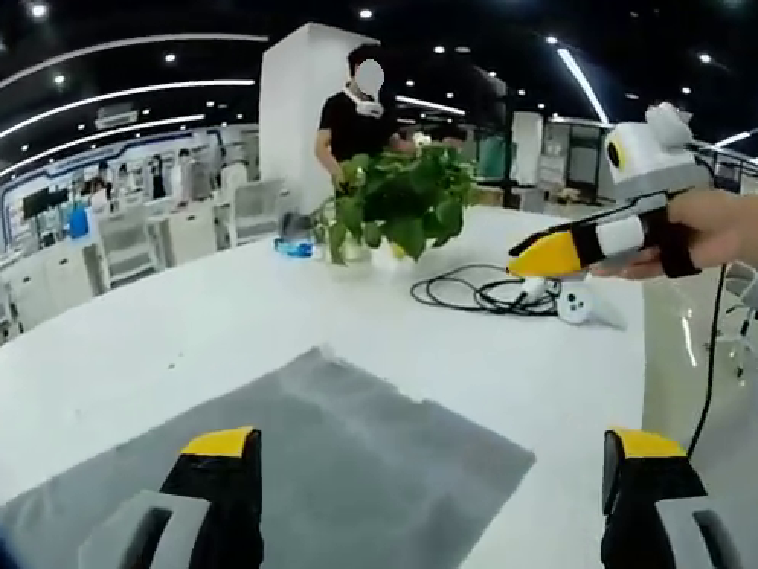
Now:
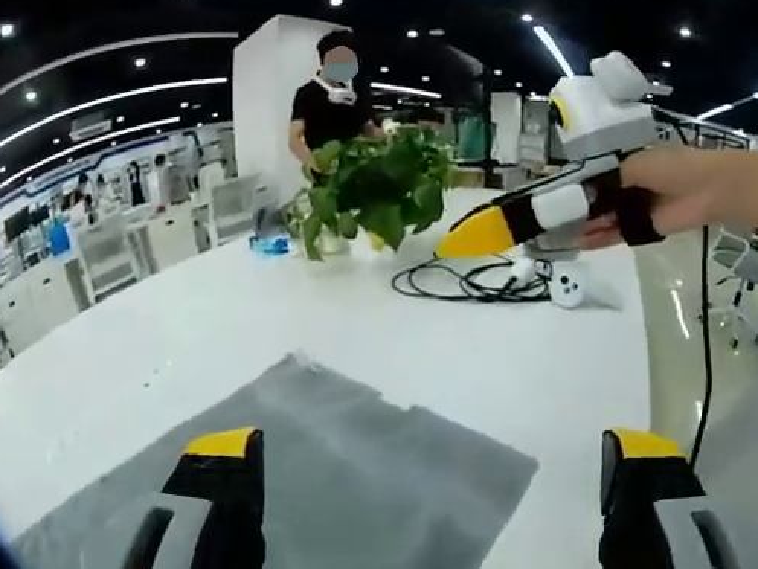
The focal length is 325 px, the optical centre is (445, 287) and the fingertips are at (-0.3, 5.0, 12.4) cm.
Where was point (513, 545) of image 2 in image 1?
[508, 526]
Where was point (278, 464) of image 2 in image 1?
[295, 444]
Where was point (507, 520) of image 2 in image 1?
[503, 504]
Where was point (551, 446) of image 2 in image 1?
[549, 443]
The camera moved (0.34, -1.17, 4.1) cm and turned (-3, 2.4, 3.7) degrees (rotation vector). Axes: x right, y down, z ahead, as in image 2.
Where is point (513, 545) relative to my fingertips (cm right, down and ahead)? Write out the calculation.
In image 1: (508, 526)
Lens distortion: too large to triangulate
Estimated depth ≈ 18.7 cm
Right of the camera ≈ 5.2 cm
Down from the camera ≈ 19.9 cm
Offset = (right, down, depth) - fingertips = (5.2, 19.9, 18.7) - (-0.3, 5.0, 12.4) = (5.5, 14.9, 6.3) cm
Would closing now pinch that exact spot? no
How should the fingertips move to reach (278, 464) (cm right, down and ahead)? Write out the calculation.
In image 1: (295, 444)
Lens distortion: too large to triangulate
Estimated depth ≈ 24.5 cm
Right of the camera ≈ -15.9 cm
Down from the camera ≈ 16.9 cm
Offset = (right, down, depth) - fingertips = (-15.9, 16.9, 24.5) - (-0.3, 5.0, 12.4) = (-15.6, 11.9, 12.1) cm
Would closing now pinch that exact spot? no
